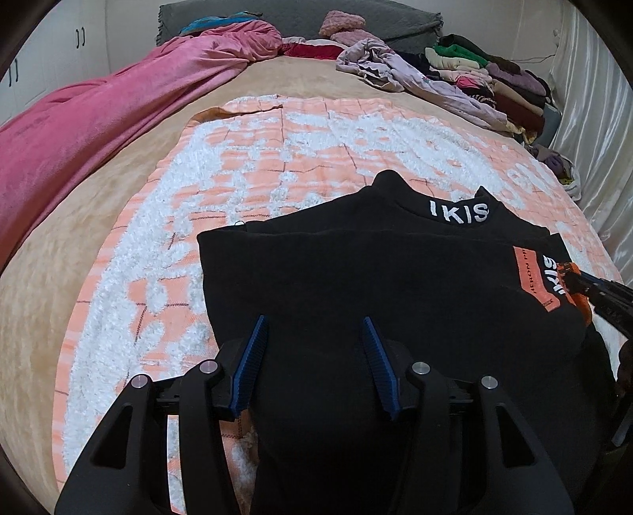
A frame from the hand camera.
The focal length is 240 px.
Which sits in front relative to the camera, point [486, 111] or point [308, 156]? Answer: point [308, 156]
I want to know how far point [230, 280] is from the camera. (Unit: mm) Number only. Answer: 127
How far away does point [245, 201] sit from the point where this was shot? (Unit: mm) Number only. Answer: 196
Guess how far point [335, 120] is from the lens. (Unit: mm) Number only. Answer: 339
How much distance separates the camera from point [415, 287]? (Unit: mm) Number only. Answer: 134
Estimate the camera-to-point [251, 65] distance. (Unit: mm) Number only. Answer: 783
